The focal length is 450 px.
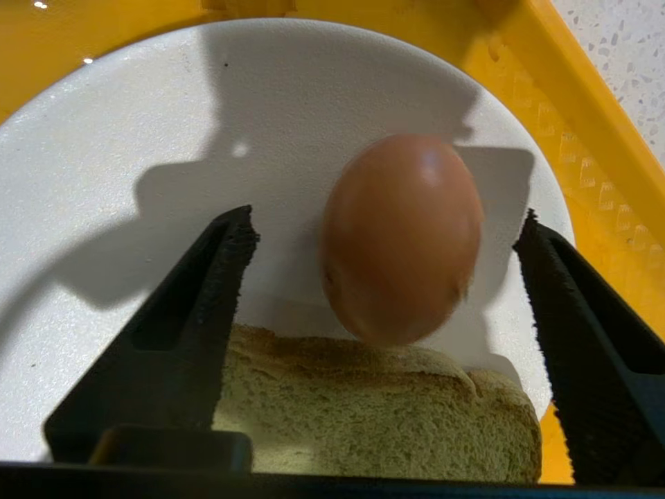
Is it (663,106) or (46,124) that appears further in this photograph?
(663,106)

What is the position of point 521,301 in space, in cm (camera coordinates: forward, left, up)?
(15.1, -6.6, -1.8)

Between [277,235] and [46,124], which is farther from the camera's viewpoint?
[277,235]

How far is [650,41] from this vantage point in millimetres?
144

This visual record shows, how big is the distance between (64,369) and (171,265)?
40mm

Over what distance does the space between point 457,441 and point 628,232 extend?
4.34 inches

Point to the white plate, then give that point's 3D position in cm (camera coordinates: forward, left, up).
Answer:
[71, 208], at (10.2, 5.9, 0.9)

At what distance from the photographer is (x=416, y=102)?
0.365ft

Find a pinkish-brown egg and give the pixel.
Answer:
(402, 235)

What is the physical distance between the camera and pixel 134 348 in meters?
0.074

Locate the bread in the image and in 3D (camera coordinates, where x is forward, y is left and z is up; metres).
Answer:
(377, 422), at (0.138, -0.014, -0.054)

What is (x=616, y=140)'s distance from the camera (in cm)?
14.5

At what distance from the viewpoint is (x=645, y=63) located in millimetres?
147

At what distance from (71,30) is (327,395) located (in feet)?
0.367

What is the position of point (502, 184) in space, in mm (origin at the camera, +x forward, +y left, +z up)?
(128, -50, 19)

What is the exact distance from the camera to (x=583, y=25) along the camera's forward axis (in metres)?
0.136

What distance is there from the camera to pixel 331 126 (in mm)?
112

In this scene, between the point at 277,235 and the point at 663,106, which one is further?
the point at 663,106

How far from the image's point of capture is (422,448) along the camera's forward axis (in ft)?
0.476
